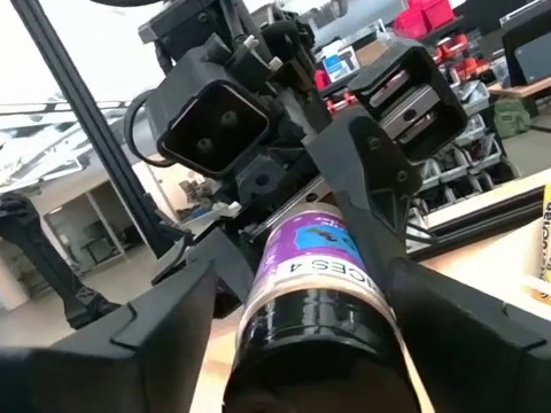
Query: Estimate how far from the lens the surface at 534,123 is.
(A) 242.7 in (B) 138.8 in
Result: (B)
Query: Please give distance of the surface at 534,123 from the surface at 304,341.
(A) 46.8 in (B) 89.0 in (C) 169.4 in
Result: (C)
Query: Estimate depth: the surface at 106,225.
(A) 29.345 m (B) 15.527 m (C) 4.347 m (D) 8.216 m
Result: (C)
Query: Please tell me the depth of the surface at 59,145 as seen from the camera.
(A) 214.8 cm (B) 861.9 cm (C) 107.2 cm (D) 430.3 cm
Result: (D)
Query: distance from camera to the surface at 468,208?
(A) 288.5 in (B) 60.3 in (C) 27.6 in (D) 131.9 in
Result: (C)
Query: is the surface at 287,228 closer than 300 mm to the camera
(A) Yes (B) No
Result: (A)
